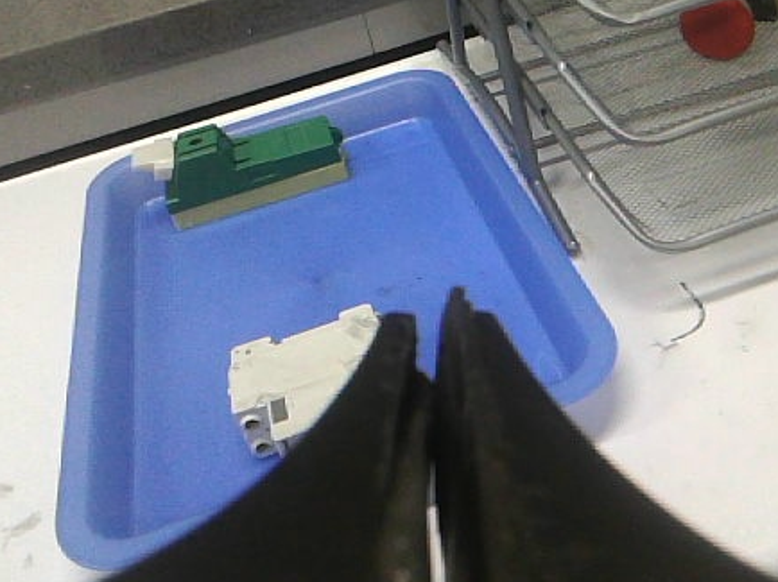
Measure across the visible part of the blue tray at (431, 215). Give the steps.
Actual size ≈ 25.8 cm
Edges: (70, 382), (537, 210)
Apparent size = √((537 − 70)² + (382 − 210)²) = 498 px
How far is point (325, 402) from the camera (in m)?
0.396
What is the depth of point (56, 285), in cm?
56.1
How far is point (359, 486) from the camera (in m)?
0.075
